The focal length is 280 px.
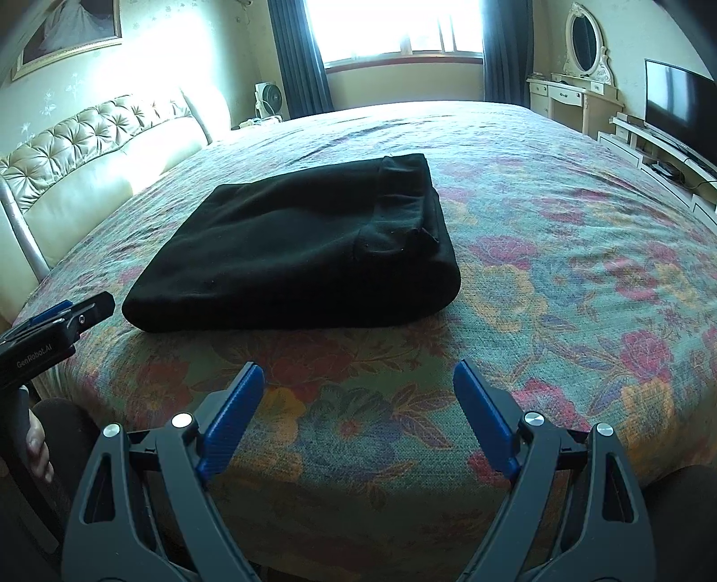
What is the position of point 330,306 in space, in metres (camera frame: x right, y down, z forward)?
(-0.020, 0.012, 0.190)

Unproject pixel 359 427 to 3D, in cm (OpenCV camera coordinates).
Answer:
(0.0, 7.9, 14.5)

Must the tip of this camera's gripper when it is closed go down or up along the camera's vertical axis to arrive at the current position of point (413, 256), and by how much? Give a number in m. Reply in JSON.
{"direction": "up", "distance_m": 0.058}

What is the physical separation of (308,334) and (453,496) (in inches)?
5.81

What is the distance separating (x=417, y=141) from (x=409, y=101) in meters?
2.583

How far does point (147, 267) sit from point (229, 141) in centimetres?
132.8

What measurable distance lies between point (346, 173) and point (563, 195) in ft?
1.037

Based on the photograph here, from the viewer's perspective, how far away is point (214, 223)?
0.280 m

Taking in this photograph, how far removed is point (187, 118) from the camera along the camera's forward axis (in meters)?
1.164

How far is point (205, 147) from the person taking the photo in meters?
1.284

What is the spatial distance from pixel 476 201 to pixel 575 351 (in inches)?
8.90

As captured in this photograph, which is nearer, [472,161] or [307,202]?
[307,202]

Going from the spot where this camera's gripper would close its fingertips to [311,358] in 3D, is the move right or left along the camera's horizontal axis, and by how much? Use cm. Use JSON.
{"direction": "left", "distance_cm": 3.4}

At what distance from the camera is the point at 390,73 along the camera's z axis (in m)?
2.279

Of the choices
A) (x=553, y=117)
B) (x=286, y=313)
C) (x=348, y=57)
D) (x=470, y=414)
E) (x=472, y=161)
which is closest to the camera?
(x=470, y=414)

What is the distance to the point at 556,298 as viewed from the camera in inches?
7.37

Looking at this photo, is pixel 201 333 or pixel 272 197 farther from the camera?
pixel 272 197

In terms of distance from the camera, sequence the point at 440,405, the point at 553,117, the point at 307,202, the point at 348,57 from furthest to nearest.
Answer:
the point at 348,57 > the point at 553,117 > the point at 307,202 > the point at 440,405

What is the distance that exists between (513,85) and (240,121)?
276.3 centimetres

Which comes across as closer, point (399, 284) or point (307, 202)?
point (399, 284)

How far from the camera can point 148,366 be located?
19.3 cm

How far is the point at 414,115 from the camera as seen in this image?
85.2 cm

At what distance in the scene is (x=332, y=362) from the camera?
0.594 feet

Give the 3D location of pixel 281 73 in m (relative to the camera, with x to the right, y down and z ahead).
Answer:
(-0.837, -2.316, 2.199)

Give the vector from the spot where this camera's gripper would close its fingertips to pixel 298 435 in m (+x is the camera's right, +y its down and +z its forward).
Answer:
(-0.037, 0.050, 0.016)

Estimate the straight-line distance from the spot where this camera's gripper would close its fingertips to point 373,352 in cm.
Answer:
5.4

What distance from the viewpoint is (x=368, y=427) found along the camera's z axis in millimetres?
145
